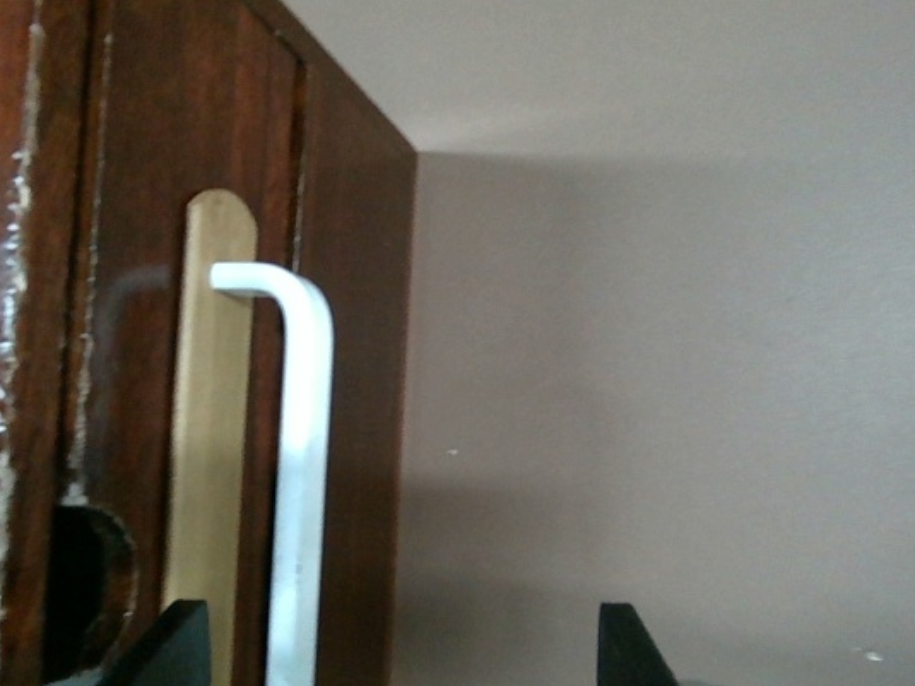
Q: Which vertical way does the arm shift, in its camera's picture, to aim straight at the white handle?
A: up
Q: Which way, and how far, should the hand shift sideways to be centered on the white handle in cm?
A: left by 2.6 cm
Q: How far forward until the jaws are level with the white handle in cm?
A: about 2.1 cm
